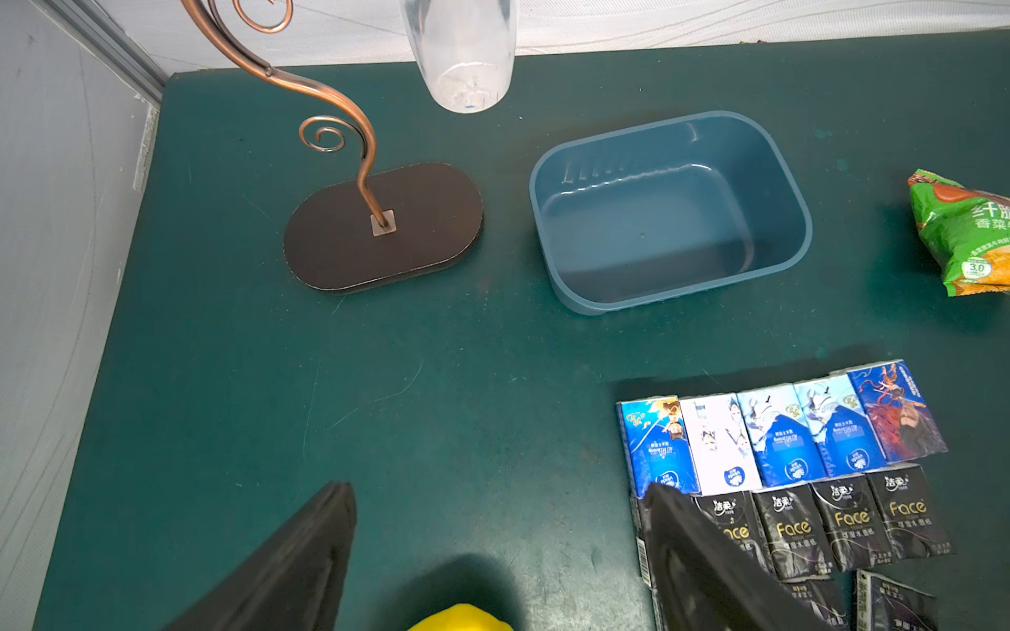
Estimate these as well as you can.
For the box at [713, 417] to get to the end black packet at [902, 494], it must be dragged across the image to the right.
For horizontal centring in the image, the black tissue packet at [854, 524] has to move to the left.
